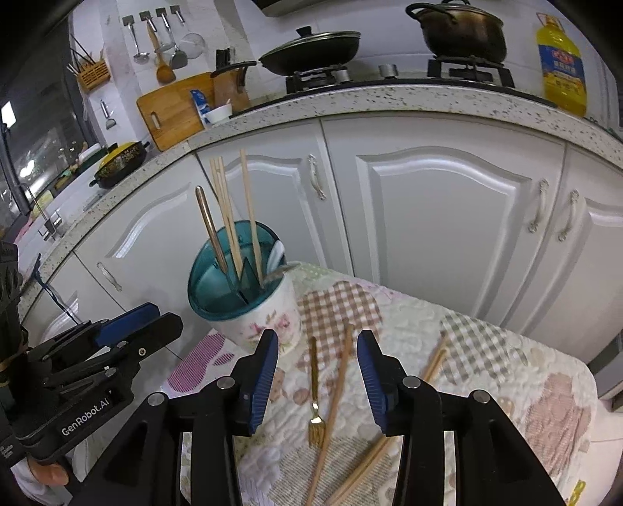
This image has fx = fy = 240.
Q1. Point to a reddish-brown chopstick. Don't guess: give "N/A" if it isn't shown.
A1. (335, 400)

Q2. What's the length of the vector from the point at (501, 270) to the point at (423, 118)?
A2. About 13.5 inches.

Q3. Next, the distance between the point at (284, 99) and the point at (276, 402).
A3. About 24.9 inches.

Q4. The gold fork: more than 22 inches from the lens or not? Don't guess: give "N/A" if it isn't shown.
A4. No.

Q5. Do you have the speckled counter in sight?
A5. Yes.

Q6. For this image, determine the depth of the patchwork quilt seen at (486, 350). Don't guess: give "N/A" if it isn't shown.
A6. About 8.8 inches.

